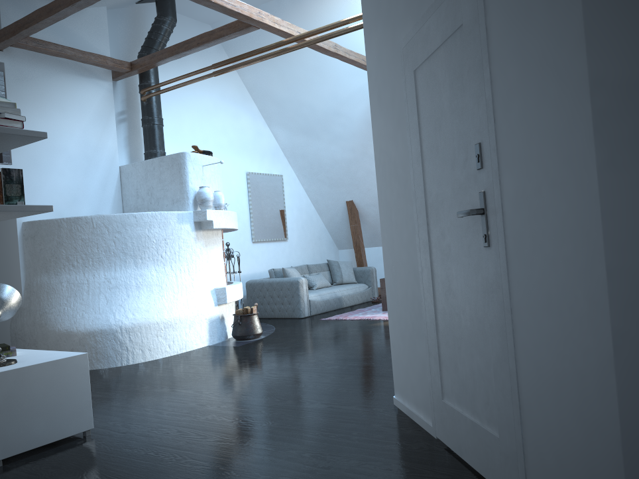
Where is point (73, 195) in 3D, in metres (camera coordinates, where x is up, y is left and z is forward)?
(0.52, 2.95, 7.02)

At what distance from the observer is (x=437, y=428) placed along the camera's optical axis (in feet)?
9.87

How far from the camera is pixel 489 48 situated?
2.14 m

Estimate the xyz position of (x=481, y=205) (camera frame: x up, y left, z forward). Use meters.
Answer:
(0.13, -0.62, 2.27)

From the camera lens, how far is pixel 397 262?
11.4 feet

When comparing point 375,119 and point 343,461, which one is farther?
point 375,119

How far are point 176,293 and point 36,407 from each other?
3.27 metres

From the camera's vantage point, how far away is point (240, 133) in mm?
9901

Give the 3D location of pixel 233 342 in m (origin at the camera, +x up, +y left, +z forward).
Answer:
(-1.23, 1.02, 6.96)

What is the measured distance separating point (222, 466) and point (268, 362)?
264 cm

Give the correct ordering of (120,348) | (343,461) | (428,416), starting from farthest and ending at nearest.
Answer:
(120,348) > (428,416) > (343,461)

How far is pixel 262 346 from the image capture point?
6501 millimetres

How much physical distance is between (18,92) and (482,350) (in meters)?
6.16

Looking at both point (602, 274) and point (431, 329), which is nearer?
point (602, 274)

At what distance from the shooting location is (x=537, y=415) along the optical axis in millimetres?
2010

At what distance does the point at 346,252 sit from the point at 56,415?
889 centimetres

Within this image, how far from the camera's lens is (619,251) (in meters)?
1.57

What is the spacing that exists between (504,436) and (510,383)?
0.24m

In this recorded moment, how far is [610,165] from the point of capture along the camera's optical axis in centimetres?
157

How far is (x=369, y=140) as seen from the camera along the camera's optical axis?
32.4ft

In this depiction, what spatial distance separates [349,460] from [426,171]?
145 centimetres

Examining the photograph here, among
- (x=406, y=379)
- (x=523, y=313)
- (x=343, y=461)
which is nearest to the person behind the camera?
(x=523, y=313)

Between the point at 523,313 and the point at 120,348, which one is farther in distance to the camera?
the point at 120,348
